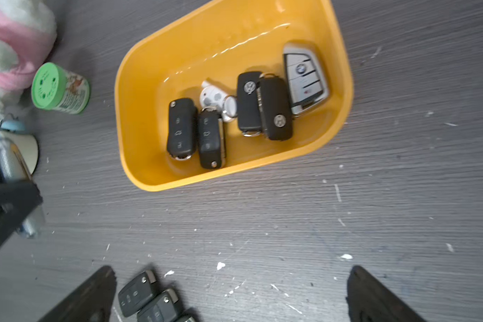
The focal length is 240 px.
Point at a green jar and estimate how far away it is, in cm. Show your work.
Pixel: (59, 87)
Edge pixels: (51, 110), (69, 71)
Size in the image = √((69 - 51)² + (110 - 71)²) = 43 px
True size ≈ 6.3 cm
Depth = focal length × true size / size in the image = 240 × 6.3 / 43 = 35.2 cm
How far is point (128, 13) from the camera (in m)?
0.394
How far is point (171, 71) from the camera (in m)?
0.319
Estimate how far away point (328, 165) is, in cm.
24.2
